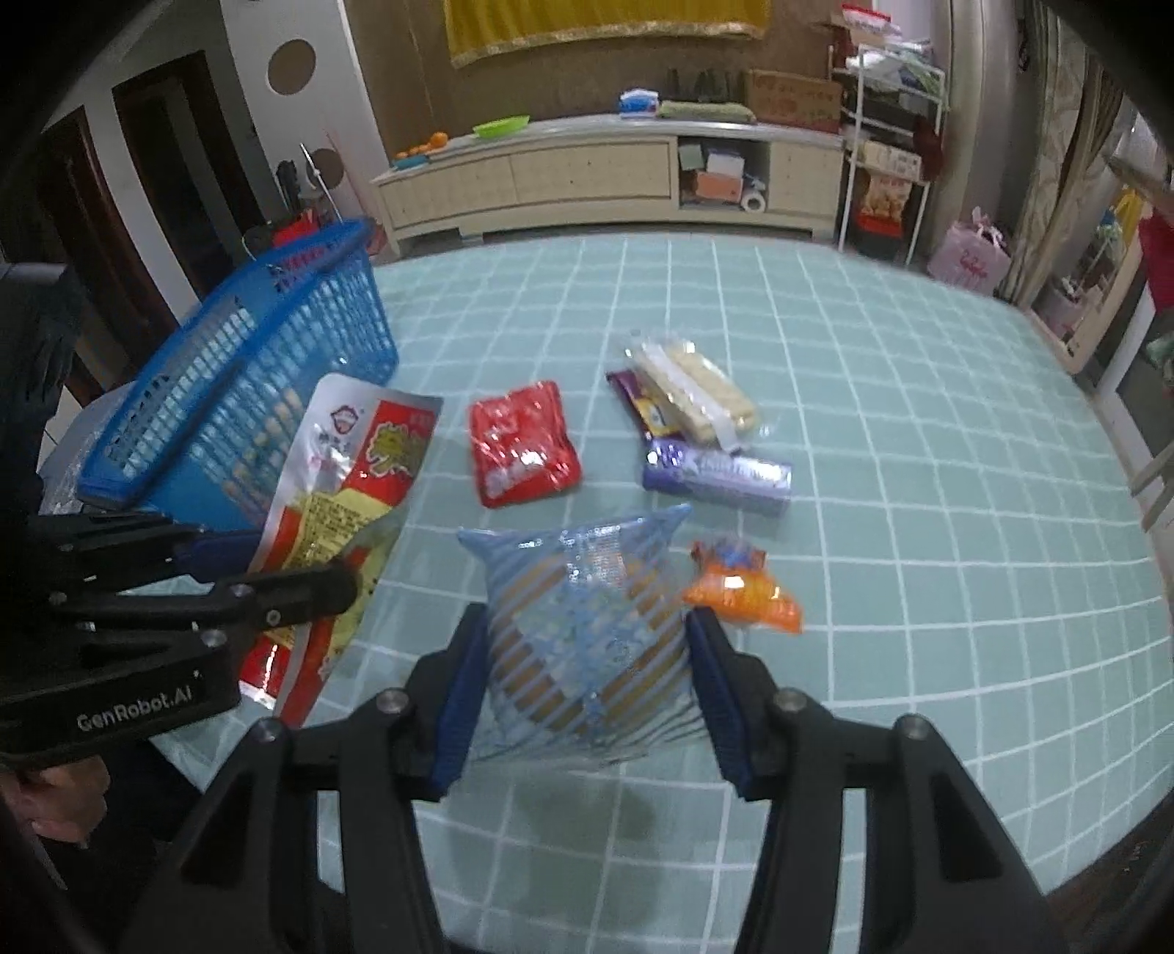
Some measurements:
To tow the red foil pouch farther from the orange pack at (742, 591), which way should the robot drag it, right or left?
left
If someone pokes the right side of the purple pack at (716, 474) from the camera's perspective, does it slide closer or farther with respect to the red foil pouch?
closer
